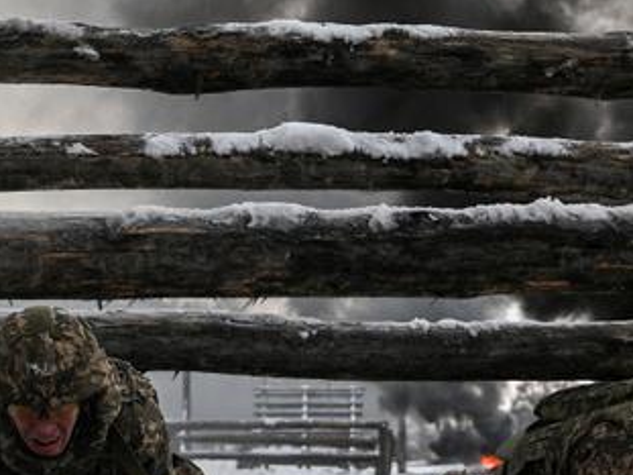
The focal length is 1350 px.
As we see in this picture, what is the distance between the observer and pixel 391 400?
39500 millimetres

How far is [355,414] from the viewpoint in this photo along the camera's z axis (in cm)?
3306

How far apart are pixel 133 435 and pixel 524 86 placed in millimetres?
3065

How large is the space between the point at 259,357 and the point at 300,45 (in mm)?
1746

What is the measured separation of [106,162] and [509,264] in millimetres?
3231

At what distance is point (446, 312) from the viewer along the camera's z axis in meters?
40.6

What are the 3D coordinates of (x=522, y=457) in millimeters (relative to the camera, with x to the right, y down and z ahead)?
(800, 857, 5415)

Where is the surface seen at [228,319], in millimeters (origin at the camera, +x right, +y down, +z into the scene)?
(-453, 420, 7007)

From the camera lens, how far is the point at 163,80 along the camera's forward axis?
6.36m

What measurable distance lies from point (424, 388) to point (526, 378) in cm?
3175

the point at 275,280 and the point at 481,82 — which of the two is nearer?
the point at 275,280

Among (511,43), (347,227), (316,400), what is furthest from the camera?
(316,400)

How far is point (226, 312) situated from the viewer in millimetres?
7107

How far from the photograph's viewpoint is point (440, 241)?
4.42 metres

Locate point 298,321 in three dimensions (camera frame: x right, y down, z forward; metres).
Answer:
(-0.10, 0.43, 7.09)

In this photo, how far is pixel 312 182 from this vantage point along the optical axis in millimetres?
6835

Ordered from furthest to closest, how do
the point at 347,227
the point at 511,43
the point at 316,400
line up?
the point at 316,400, the point at 511,43, the point at 347,227

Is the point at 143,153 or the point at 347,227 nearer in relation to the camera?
the point at 347,227

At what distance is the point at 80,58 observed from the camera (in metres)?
6.38

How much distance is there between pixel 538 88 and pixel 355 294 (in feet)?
8.41

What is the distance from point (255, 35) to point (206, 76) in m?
0.31

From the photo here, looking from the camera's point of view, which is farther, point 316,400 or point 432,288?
point 316,400

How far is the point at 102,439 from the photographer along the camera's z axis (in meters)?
4.21
